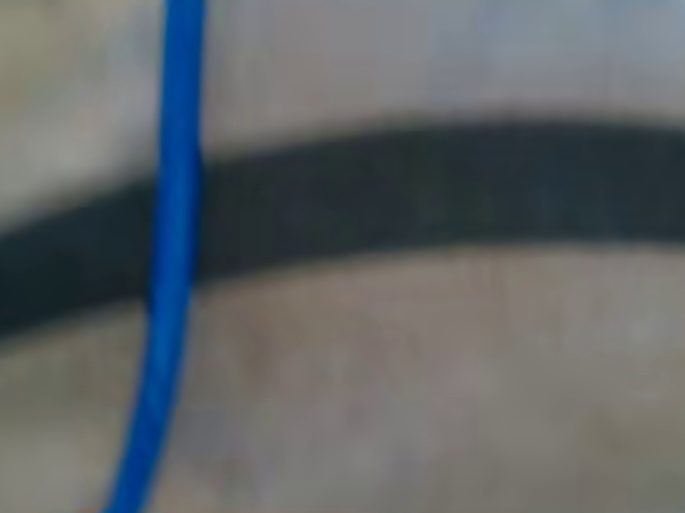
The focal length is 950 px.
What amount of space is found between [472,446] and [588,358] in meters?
0.03

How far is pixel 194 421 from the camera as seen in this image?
0.18m

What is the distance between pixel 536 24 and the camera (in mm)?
157

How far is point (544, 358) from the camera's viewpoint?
177 mm

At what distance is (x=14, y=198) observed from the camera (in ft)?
0.56

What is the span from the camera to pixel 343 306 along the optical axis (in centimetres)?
17.4

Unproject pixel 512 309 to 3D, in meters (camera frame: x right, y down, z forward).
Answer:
(0.031, 0.010, 0.174)

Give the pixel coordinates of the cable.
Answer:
(165, 298)

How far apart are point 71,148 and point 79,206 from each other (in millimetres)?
10

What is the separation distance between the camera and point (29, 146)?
16.6 cm

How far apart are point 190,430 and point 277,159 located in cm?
5.5

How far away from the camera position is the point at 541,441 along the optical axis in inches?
7.17

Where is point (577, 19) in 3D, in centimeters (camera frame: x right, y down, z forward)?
(3.8, -3.9, 15.7)

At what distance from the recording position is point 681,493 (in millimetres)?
185
